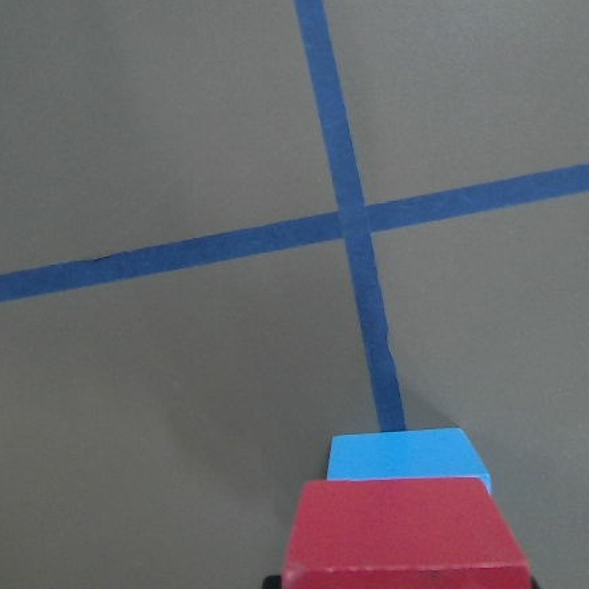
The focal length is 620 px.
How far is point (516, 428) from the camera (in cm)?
22.7
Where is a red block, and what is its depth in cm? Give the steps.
Position in the image: (403, 532)
Edges: (291, 533), (511, 533)
Size in the image = 511 - 291 = 220 px
Actual size ≈ 4.8 cm
Distance from the camera = focal length × actual size / size in the image = 620 × 4.8 / 220 = 13.5 cm
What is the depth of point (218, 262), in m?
0.226
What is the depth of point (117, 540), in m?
0.230
